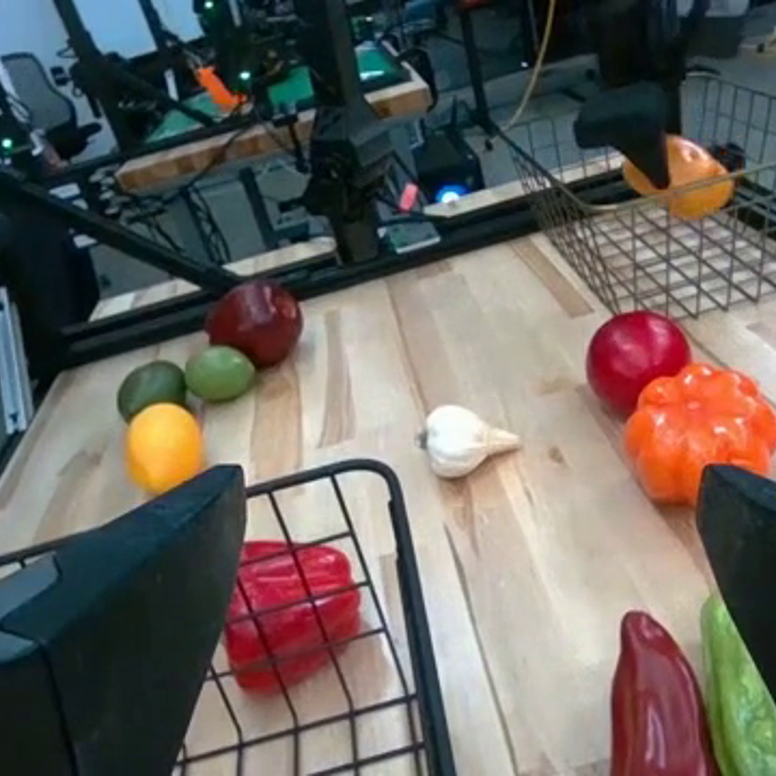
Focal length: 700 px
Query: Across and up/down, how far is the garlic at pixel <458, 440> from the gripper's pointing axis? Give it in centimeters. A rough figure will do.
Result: right 1 and down 14
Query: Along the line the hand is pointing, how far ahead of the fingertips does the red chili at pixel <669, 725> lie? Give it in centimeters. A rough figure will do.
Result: 11
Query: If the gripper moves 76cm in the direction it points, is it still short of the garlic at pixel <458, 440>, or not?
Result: Nope.
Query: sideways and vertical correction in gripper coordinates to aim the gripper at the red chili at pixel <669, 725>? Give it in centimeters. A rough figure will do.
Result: right 8 and down 16
